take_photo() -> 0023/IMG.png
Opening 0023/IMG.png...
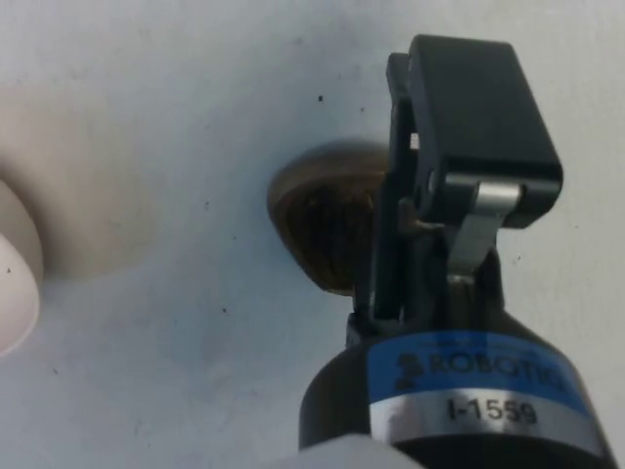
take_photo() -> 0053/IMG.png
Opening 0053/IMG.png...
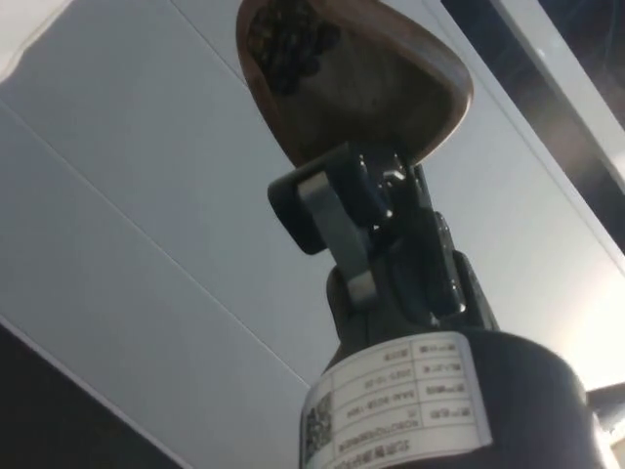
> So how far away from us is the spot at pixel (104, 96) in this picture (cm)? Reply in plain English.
I'd estimate 128.0 cm.
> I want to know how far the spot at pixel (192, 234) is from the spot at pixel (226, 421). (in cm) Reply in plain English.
The distance is about 53.4 cm.
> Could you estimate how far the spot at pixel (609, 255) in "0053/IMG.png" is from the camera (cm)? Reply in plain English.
144.0 cm, roughly.
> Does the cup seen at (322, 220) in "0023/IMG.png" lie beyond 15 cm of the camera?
Yes.
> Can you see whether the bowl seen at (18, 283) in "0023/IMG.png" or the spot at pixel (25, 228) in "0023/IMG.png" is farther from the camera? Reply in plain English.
I think the bowl seen at (18, 283) in "0023/IMG.png".
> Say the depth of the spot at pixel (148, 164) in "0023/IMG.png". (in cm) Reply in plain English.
The spot at pixel (148, 164) in "0023/IMG.png" sits about 29.3 cm away.
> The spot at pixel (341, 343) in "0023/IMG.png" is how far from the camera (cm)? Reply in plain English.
That's 39.1 cm.
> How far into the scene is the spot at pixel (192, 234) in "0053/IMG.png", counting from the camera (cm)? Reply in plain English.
I'd estimate 141.1 cm.
